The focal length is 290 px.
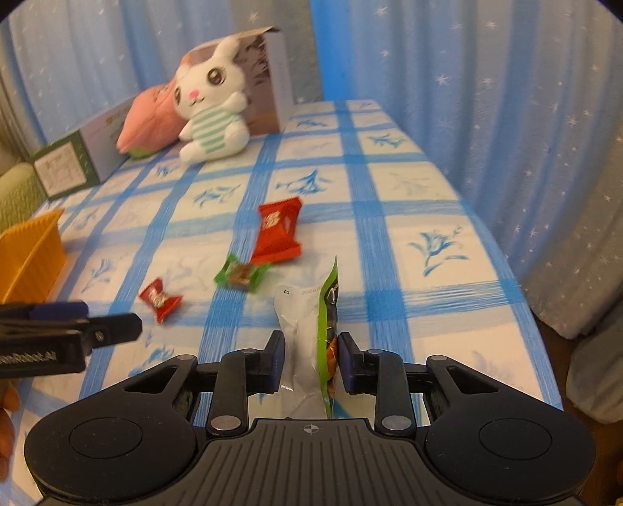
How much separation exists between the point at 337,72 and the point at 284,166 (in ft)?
1.27

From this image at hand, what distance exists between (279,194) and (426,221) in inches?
6.38

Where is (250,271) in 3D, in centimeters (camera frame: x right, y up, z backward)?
(-4.8, -0.1, -23.0)

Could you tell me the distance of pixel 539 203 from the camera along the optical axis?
2.027 ft

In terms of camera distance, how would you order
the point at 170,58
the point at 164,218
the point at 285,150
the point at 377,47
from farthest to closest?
the point at 170,58 → the point at 377,47 → the point at 285,150 → the point at 164,218

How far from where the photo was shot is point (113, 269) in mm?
275

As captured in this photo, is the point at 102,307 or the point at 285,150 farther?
the point at 285,150

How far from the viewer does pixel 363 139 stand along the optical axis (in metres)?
0.40

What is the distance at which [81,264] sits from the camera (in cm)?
29.1

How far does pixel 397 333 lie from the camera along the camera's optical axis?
19.3cm

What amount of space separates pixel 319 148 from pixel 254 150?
0.10 m

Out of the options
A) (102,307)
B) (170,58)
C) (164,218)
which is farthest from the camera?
(170,58)

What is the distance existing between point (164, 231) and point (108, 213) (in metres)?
0.15

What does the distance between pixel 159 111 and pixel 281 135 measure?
0.794 ft

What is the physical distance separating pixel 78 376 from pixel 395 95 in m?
0.72

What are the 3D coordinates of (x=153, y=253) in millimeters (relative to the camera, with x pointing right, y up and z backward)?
(-169, 17, -282)

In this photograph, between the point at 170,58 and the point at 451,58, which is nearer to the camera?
the point at 451,58

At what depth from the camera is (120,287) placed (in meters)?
0.26

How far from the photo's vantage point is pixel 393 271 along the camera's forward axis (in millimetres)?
230

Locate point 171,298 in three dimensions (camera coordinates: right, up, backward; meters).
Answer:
(-0.115, -0.024, -0.222)

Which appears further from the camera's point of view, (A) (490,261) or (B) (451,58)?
(B) (451,58)

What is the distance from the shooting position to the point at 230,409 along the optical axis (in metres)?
0.06

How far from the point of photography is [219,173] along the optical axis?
37.8 centimetres
